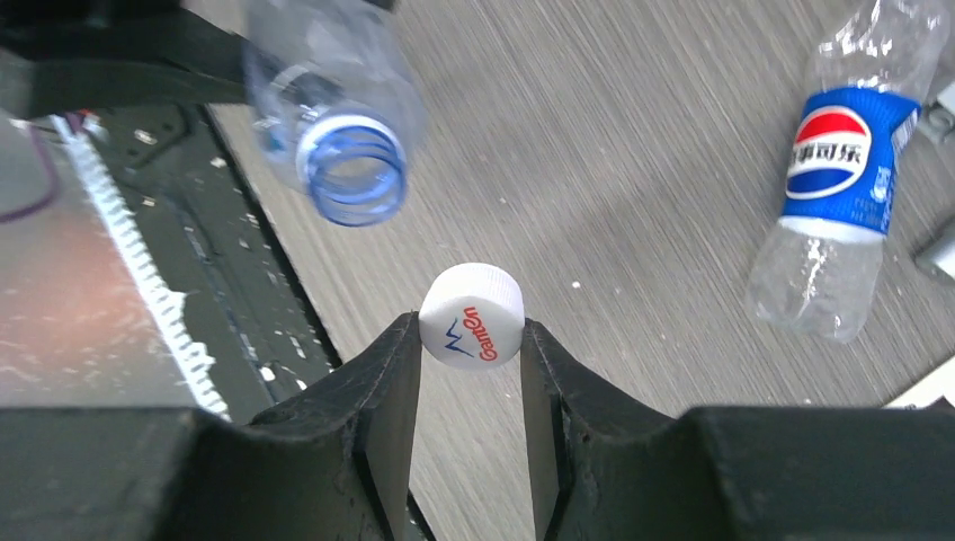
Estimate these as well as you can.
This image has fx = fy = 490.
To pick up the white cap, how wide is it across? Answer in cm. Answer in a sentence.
From the image, the width of the white cap is estimated at 2.9cm.
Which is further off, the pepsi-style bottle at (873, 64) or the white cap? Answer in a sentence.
Of the pepsi-style bottle at (873, 64) and the white cap, the one sitting further away is the pepsi-style bottle.
